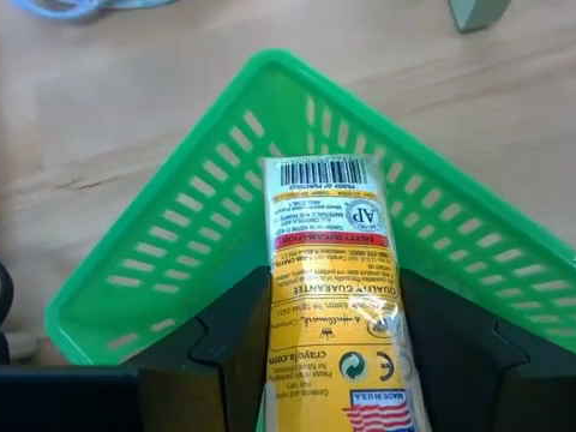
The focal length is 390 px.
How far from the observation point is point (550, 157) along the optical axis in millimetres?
165

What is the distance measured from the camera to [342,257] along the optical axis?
9.5 cm

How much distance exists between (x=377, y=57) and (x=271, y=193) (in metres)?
0.10

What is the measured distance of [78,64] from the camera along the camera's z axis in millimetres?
194

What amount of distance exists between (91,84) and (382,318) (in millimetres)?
180

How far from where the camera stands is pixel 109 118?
189 millimetres

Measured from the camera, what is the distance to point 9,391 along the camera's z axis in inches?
1.39

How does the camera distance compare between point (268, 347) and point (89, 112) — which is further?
point (89, 112)

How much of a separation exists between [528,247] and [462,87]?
94mm

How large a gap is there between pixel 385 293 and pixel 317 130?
0.07 metres

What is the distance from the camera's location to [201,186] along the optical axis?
5.26 inches

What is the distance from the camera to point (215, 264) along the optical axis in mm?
167

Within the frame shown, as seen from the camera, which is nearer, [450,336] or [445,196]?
[450,336]

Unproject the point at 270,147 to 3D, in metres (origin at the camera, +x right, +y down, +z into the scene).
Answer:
(-0.006, -0.025, 0.144)

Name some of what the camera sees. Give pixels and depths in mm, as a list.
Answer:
- yellow oblong pack [333,257]: 96 mm

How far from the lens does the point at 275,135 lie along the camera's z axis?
5.54 inches

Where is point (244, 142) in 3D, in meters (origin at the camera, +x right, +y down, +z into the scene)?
(-0.015, -0.025, 0.135)

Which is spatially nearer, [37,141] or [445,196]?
[445,196]
